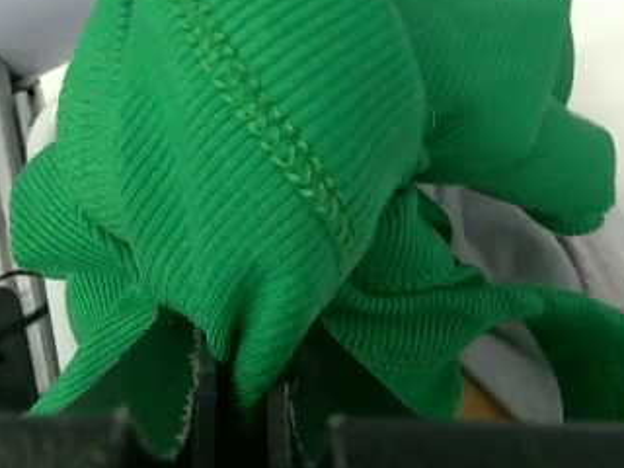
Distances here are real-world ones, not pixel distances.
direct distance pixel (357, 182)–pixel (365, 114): 0.3 in
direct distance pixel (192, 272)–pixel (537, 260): 10.9 in
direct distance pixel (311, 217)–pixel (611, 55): 17.9 in
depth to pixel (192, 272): 3.2 in
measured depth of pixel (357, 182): 3.1 in
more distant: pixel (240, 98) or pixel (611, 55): Pixel (611, 55)
